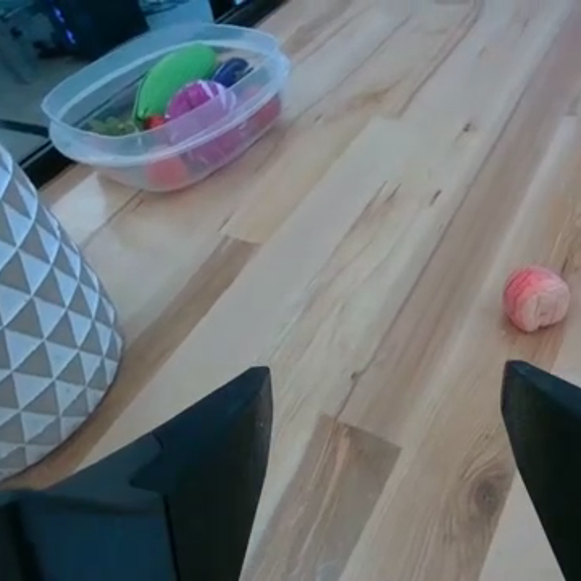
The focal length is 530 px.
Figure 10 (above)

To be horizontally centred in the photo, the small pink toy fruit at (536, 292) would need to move left.
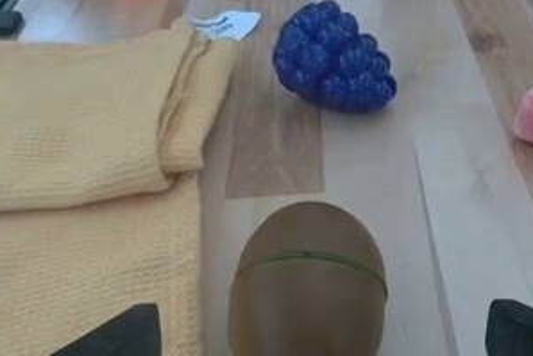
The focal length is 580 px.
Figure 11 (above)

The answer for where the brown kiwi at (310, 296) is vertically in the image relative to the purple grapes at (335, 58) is down.
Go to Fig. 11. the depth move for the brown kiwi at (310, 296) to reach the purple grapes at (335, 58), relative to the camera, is farther
